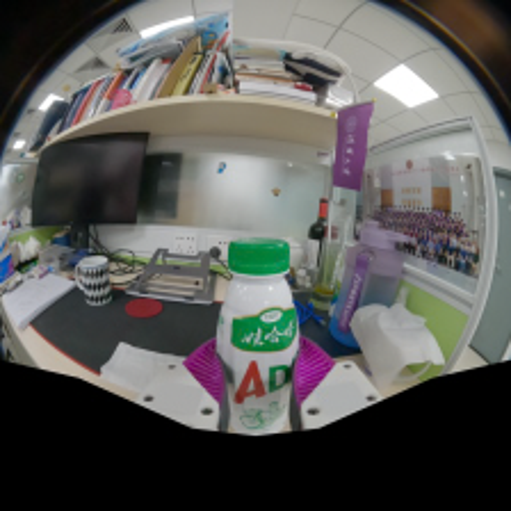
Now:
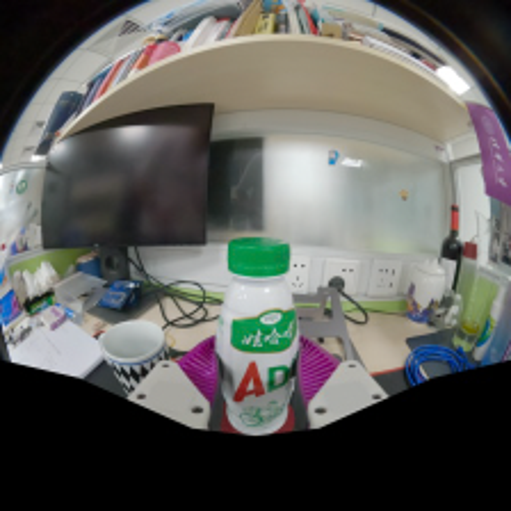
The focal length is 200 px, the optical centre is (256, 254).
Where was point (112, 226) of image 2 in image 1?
[82, 211]
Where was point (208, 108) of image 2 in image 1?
[145, 135]
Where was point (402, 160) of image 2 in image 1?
[280, 166]
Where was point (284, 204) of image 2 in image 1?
[185, 199]
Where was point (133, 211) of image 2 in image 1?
[95, 201]
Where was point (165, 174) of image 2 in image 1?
[116, 178]
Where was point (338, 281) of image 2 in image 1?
[215, 250]
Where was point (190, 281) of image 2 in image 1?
[126, 249]
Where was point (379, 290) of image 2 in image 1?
hidden
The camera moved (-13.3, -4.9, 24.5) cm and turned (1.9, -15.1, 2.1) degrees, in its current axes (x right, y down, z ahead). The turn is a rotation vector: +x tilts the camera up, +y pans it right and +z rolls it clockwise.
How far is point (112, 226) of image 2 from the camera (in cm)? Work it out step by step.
Same point in image 1: (82, 211)
Lens distortion: too large to triangulate
Depth ≈ 36.4 cm
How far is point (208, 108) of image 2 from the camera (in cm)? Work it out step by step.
Same point in image 1: (145, 135)
Lens distortion: too large to triangulate
Depth ≈ 33.7 cm
